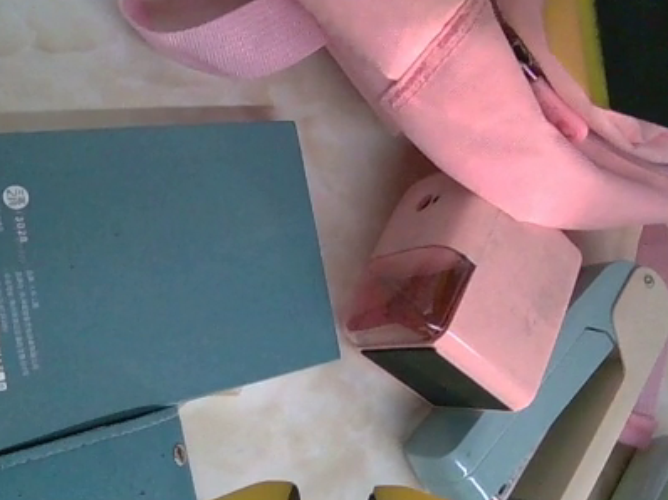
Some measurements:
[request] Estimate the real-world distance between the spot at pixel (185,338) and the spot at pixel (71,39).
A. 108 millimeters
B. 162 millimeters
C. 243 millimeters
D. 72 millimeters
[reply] A
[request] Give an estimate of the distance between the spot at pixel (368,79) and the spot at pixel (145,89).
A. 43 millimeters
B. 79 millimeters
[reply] B
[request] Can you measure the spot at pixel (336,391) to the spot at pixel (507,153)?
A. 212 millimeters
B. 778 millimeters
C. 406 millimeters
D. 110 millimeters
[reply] D
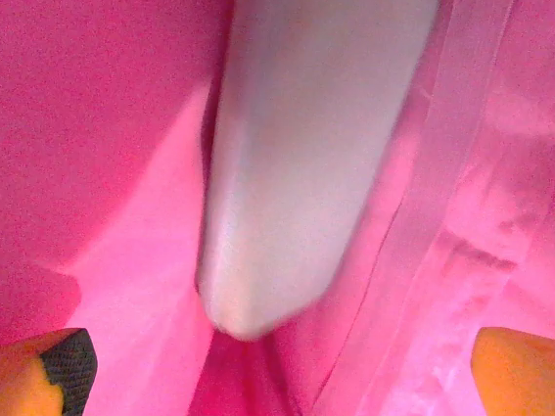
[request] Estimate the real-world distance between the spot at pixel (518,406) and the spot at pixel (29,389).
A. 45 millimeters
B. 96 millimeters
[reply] B
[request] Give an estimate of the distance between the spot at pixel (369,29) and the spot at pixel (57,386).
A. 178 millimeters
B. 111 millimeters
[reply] B
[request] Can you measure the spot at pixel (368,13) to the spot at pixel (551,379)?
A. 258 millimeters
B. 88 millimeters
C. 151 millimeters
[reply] B
